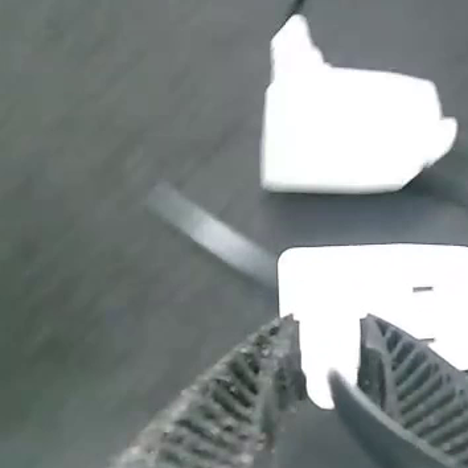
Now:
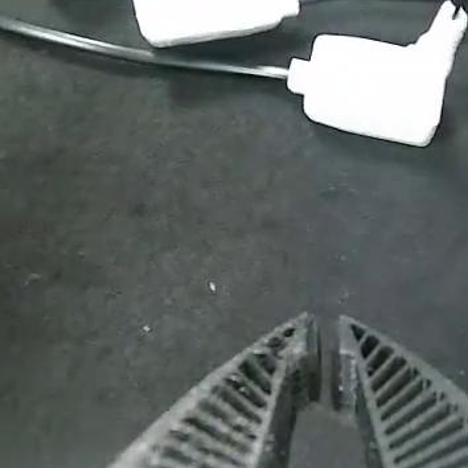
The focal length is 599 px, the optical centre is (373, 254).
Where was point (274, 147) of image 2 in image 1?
hidden
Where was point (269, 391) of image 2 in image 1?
on the gripper
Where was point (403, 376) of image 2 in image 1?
on the gripper
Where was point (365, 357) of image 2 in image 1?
on the gripper
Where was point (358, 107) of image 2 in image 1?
out of view
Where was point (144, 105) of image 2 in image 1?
hidden
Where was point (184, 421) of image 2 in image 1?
on the gripper
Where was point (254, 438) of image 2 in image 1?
on the gripper
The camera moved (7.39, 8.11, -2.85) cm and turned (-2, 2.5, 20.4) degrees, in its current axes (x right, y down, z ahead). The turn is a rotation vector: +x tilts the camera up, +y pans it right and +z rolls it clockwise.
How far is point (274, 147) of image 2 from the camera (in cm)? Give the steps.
Same point in image 1: hidden, so can't triangulate
Estimated depth ≈ 22.5 cm
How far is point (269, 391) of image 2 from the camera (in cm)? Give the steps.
Same point in image 1: it moves with the camera, so can't triangulate
Estimated depth ≈ 11.0 cm
